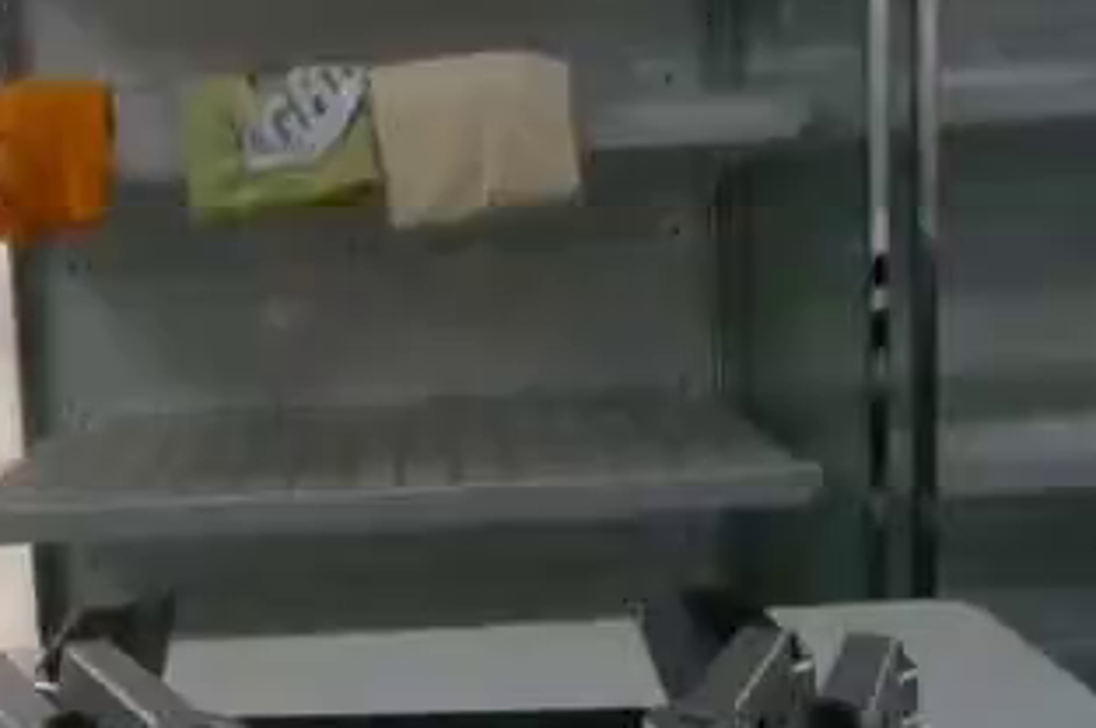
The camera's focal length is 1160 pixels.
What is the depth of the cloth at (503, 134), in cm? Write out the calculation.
Physical size ~ 18.4 cm
Edges: (381, 149), (572, 126)
Size in pixels = sqrt((572 - 381)**2 + (149 - 126)**2) = 192 px
Distance from the camera = focal length * physical size / size in pixels = 1160 * 18.4 / 192 = 111.2 cm
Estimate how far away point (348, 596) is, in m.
1.53
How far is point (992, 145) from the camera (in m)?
1.40
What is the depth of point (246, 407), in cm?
154.5
